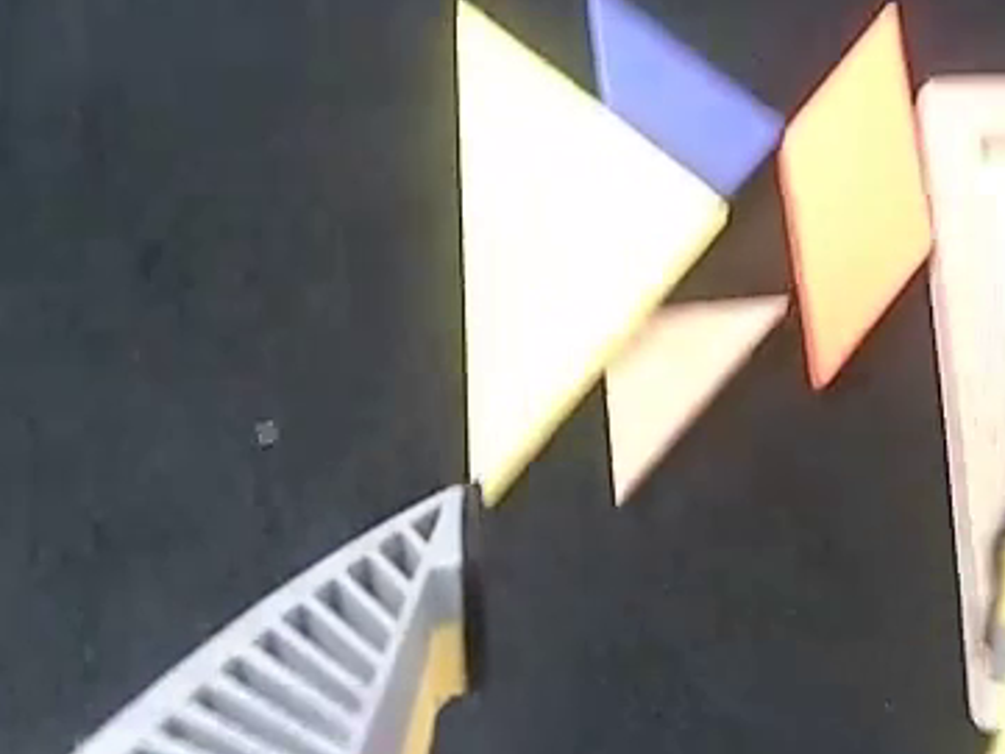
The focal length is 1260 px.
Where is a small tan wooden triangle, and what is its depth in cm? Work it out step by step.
Location: (672, 374)
Opposite edges: (633, 339), (708, 405)
Size in the image = √((708 − 633)² + (405 − 339)²) = 100 px
Real size ≈ 1.8 cm
Depth = focal length × real size / size in the image = 1260 × 1.8 / 100 = 22.7 cm
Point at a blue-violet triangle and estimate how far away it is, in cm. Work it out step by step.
Location: (666, 90)
Opposite edges: (589, 32), (762, 163)
Size in the image = √((762 − 589)² + (163 − 32)²) = 217 px
Real size ≈ 4.2 cm
Depth = focal length × real size / size in the image = 1260 × 4.2 / 217 = 24.4 cm
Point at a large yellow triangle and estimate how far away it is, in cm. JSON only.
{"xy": [549, 235], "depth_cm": 23.5}
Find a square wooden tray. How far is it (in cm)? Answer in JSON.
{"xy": [959, 382], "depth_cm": 22.8}
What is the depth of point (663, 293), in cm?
23.3
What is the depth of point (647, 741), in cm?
22.1
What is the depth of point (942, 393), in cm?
23.2
